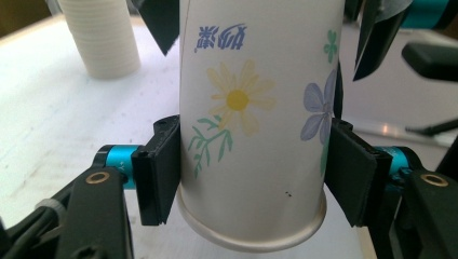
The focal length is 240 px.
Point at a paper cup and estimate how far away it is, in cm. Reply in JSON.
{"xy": [259, 46], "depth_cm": 6.7}
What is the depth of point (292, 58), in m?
0.068
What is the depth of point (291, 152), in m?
0.075
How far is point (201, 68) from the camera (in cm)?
7.4
